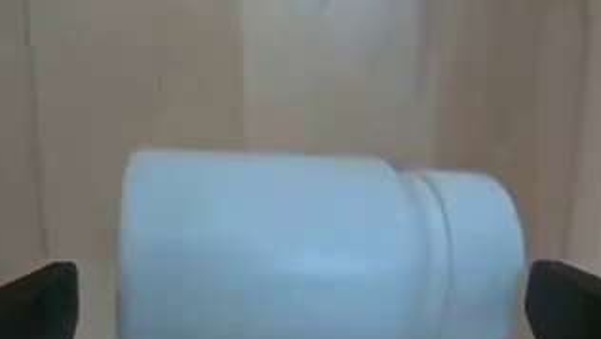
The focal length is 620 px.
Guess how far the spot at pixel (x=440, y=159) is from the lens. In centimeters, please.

approximately 14.5 centimeters

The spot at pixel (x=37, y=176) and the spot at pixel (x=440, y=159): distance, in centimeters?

approximately 8.9 centimeters

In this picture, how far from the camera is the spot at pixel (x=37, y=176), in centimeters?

approximately 12.7 centimeters

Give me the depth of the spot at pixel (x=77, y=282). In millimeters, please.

approximately 104 millimeters

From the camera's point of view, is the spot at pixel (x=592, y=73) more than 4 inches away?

yes

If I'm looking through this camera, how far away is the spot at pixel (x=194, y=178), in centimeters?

approximately 10.2 centimeters

